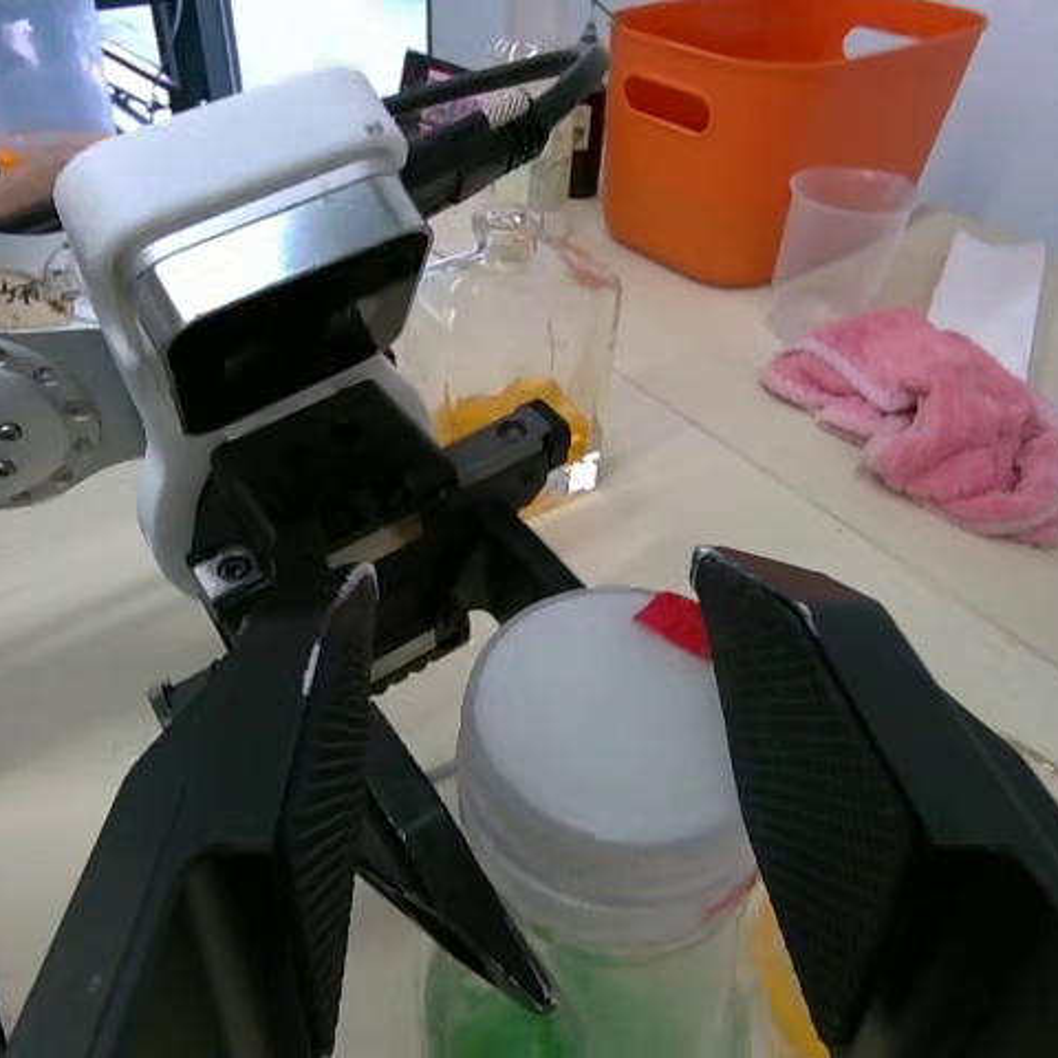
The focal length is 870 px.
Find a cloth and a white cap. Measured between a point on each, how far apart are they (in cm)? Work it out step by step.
Cloth: at (955, 430), depth: about 40.5 cm
White cap: at (598, 794), depth: about 9.2 cm
Offset in the image plane: about 23.3 cm
Depth offset = 40.5 - 9.2 = 31.3 cm
Straight-line distance = sqrt(offset in the image plane^2 + depth offset^2) = sqrt(23.3^2 + 31.3^2) = 39.0 cm
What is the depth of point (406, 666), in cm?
18.4
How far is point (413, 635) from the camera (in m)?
0.178
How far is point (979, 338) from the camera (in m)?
0.538
